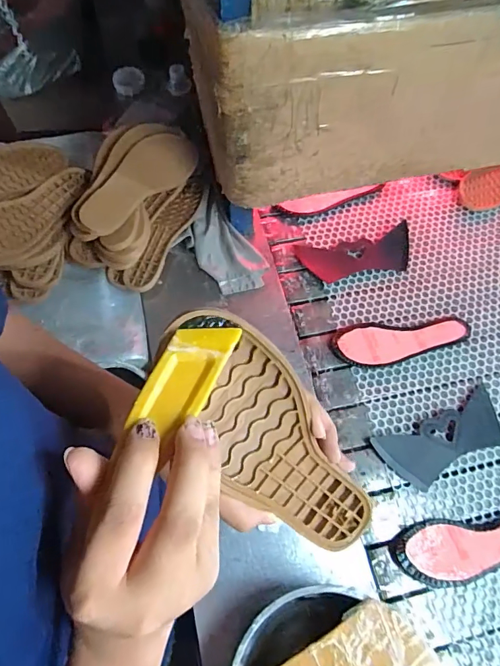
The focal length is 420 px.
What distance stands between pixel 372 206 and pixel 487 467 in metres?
0.506

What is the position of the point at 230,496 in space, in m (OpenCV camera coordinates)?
(-0.013, 0.108, 0.274)

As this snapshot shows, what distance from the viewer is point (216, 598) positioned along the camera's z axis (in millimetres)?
536

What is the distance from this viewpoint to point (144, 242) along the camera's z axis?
2.144 feet

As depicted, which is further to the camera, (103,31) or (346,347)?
(103,31)

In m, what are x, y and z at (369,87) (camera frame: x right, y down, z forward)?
(0.148, -0.306, 0.520)

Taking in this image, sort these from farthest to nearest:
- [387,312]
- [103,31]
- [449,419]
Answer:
[103,31] > [387,312] > [449,419]

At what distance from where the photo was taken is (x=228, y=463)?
0.897ft

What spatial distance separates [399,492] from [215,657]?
1.068ft

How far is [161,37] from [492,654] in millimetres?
1385

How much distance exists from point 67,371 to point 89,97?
1.053m

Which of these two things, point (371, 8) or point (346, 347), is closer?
point (371, 8)

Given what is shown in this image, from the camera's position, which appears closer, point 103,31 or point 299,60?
point 299,60

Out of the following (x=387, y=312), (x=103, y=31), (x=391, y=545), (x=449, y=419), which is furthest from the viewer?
(x=103, y=31)

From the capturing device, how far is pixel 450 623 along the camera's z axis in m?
0.554

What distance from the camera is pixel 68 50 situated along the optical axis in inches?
41.70

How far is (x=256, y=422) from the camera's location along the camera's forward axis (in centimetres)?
27.7

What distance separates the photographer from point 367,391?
0.675m

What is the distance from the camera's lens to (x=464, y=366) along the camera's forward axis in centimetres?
69.7

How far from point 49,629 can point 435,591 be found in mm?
554

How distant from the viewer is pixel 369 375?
2.248 feet

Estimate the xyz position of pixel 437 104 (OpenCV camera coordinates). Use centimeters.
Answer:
(25.5, -31.0, 56.7)

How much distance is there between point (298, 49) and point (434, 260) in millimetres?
469
